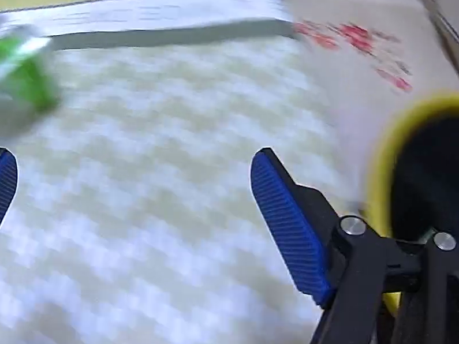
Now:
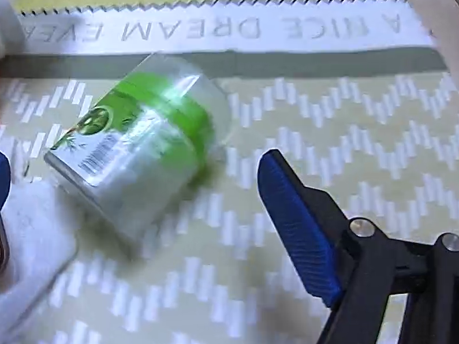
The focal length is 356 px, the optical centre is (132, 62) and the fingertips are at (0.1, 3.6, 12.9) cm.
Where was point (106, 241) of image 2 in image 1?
out of view
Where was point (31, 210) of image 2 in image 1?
out of view
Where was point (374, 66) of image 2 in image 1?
[213, 36]
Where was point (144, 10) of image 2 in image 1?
[44, 10]
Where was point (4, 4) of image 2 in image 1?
out of view
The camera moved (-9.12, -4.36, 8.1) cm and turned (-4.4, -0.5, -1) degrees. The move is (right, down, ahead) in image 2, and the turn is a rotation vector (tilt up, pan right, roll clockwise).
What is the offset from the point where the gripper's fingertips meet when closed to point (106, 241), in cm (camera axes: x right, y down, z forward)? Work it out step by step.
In image 1: out of view, so can't triangulate
Depth ~ 15.0 cm
Right of the camera ~ -1.2 cm
Down from the camera ~ 8.3 cm
Offset = (right, down, depth) - fingertips = (-1.2, 8.3, 15.0) - (0.1, 3.6, 12.9) = (-1.3, 4.7, 2.1) cm
Would the fingertips close on that exact spot? no
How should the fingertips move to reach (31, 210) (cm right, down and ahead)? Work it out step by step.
In image 1: out of view, so can't triangulate
Depth ~ 16.6 cm
Right of the camera ~ -5.2 cm
Down from the camera ~ 7.6 cm
Offset = (right, down, depth) - fingertips = (-5.2, 7.6, 16.6) - (0.1, 3.6, 12.9) = (-5.3, 4.0, 3.7) cm
Would the fingertips close on that exact spot? no
